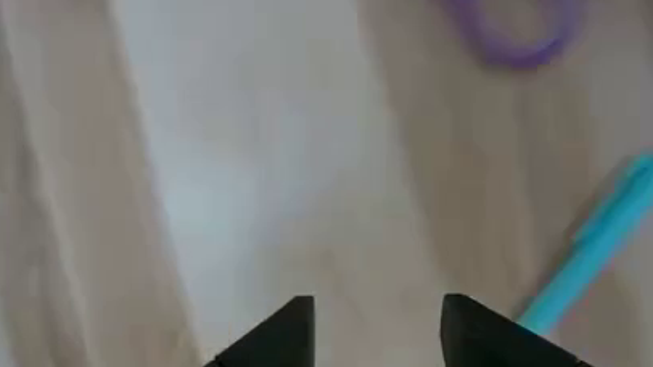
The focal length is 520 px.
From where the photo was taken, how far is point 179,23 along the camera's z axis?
0.194 metres

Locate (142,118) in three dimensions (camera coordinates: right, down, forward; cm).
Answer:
(-6.7, -2.3, 19.4)

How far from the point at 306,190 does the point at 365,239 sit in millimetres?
27

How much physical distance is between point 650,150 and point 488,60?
0.064 metres

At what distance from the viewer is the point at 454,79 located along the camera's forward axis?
0.185m

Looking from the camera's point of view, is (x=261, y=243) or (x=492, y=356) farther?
(x=261, y=243)

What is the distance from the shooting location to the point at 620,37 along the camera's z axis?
0.593 ft

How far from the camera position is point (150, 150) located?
19.3 centimetres

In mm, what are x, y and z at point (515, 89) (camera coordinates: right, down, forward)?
(66, -32, 183)

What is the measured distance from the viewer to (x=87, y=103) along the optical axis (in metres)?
0.196

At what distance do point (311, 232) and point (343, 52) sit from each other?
0.212 feet

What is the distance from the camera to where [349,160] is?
187mm

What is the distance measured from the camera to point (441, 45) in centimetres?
18.5

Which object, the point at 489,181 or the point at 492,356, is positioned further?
the point at 489,181

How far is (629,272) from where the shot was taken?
0.583 ft

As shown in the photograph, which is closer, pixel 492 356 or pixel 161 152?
pixel 492 356

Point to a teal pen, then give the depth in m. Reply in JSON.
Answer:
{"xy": [571, 284], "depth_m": 0.179}
